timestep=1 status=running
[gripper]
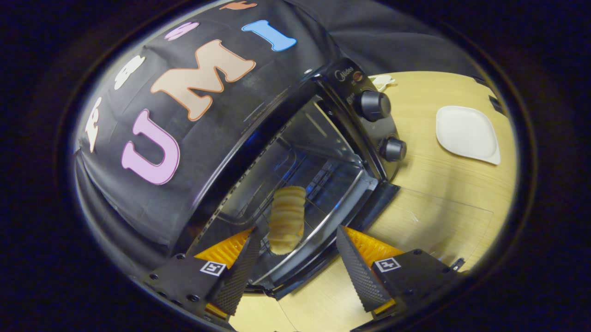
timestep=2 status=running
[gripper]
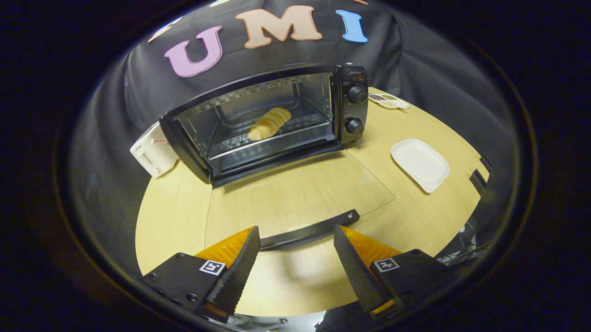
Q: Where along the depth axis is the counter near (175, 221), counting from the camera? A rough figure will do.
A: Roughly 240 mm
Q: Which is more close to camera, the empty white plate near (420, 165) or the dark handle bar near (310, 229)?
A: The dark handle bar
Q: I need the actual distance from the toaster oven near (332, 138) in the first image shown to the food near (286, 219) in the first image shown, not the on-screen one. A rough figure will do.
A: Roughly 118 mm
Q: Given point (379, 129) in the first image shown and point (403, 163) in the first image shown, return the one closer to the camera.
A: Point (379, 129) in the first image shown
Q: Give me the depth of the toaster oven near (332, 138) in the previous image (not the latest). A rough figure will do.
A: Roughly 171 mm
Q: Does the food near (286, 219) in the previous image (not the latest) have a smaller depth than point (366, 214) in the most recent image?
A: Yes
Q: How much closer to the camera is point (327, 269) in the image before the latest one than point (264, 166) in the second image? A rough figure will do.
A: 100 mm
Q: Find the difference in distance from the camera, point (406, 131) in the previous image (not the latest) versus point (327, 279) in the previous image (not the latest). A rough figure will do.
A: Roughly 74 mm
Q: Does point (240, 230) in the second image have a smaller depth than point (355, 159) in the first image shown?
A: No
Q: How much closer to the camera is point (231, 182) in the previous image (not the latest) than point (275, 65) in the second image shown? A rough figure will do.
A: 413 mm
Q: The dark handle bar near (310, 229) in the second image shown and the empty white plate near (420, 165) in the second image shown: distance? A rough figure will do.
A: Roughly 280 mm
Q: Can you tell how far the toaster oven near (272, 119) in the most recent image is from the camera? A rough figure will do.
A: Roughly 253 mm
